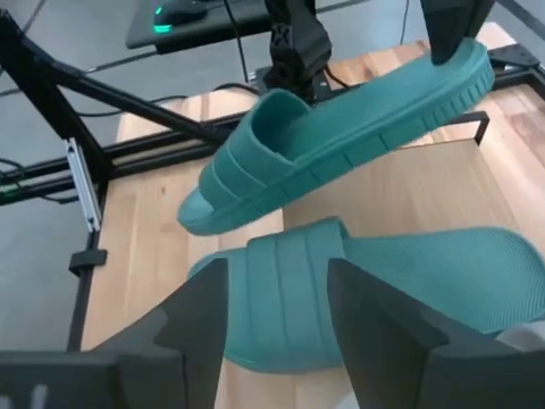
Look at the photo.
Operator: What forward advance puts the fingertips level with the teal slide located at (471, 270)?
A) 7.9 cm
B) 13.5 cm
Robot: B)
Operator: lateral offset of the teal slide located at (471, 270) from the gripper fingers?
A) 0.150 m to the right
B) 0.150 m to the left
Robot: A)
